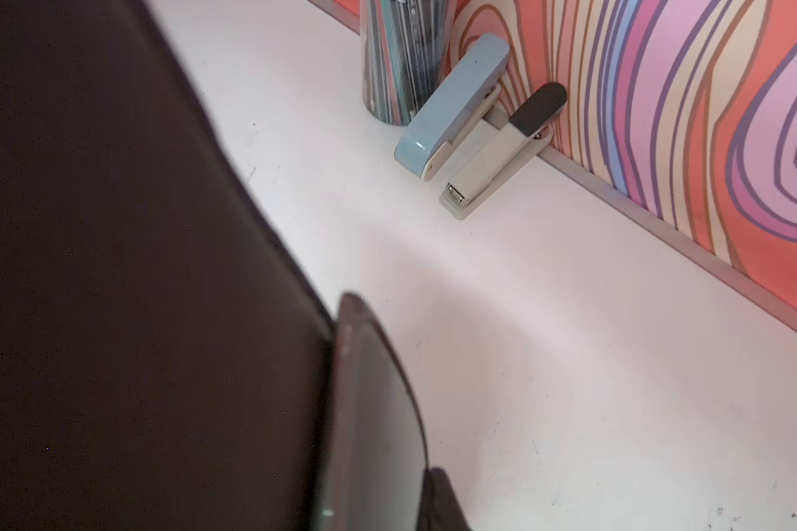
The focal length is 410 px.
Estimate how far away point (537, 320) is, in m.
0.373
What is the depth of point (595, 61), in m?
0.383
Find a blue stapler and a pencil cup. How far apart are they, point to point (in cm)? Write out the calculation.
Blue stapler: pixel (460, 101), depth ≈ 39.2 cm
Pencil cup: pixel (404, 8), depth ≈ 33.4 cm
Gap in the image plane ≈ 7.5 cm
Depth gap = 39.2 - 33.4 = 5.8 cm
Distance = √(gap in the image plane² + depth gap²) = √(7.5² + 5.8²) = 9.5 cm
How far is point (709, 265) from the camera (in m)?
0.415
